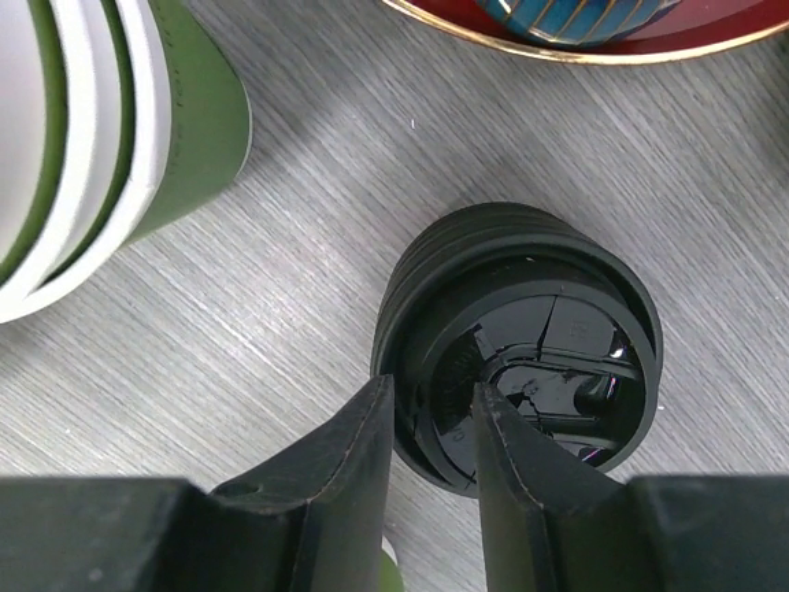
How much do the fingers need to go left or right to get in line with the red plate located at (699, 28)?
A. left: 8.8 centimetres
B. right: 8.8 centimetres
B.
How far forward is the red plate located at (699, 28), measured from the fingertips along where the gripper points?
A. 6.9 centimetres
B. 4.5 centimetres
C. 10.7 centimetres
C.
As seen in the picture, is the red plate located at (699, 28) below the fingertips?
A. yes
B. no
B.
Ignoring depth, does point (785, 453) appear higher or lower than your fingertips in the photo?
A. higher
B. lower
B.
